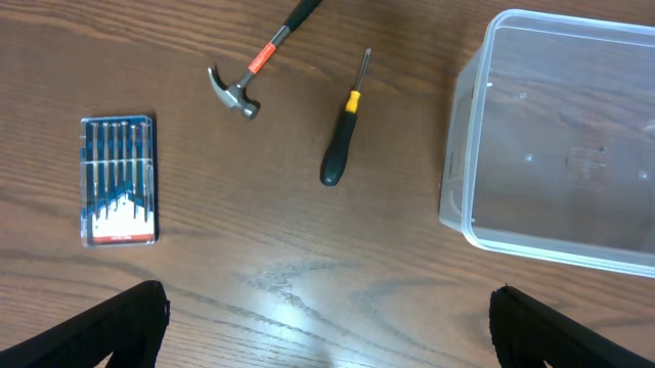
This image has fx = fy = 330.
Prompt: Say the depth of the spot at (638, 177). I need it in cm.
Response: 34

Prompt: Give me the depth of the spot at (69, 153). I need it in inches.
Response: 14

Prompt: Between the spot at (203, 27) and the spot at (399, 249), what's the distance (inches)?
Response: 12

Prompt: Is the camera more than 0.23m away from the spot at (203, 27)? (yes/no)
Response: Yes

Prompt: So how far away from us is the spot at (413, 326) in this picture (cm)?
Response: 33

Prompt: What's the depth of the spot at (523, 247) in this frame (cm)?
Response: 24

